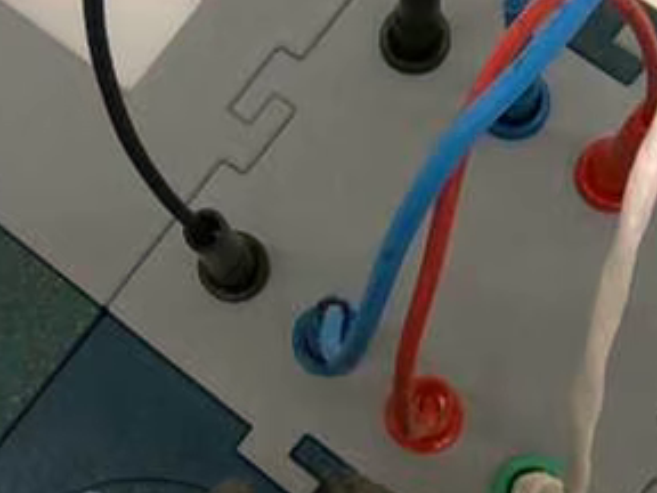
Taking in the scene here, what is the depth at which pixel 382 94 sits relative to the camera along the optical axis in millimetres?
192

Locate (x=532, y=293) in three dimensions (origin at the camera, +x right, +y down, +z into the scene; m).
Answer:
(0.037, 0.009, 0.182)

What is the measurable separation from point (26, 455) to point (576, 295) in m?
0.11

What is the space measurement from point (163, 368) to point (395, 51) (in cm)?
7.5

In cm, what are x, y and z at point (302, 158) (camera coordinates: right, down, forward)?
(-0.6, -1.6, 18.9)

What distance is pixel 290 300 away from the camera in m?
0.18

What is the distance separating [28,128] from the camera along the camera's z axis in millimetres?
194

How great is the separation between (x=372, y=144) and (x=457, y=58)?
23 millimetres

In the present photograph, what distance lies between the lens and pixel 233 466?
0.18 m

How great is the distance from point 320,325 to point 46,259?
0.184 feet

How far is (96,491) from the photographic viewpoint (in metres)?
0.18

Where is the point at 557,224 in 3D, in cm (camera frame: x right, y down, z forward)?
(4.1, -0.3, 18.5)

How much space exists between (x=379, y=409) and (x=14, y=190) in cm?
8.4

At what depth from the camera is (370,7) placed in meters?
0.20

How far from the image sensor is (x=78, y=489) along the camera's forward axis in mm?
176

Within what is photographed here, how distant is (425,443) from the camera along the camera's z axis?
175 mm

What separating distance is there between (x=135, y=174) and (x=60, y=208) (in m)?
0.02

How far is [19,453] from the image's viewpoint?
7.03 inches
